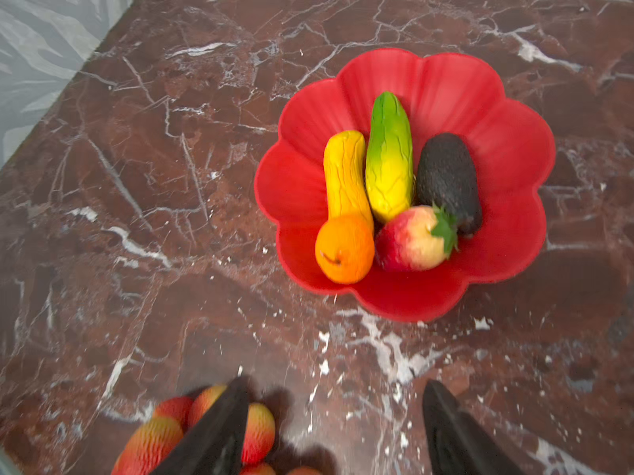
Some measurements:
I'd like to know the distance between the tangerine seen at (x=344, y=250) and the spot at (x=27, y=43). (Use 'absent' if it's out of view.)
Approximately 26.8in
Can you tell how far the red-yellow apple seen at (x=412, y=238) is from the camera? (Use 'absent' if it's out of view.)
Approximately 8.0in
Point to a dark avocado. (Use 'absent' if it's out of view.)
(x=449, y=181)
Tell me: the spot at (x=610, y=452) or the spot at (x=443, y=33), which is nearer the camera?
The spot at (x=610, y=452)
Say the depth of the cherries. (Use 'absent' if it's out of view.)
absent
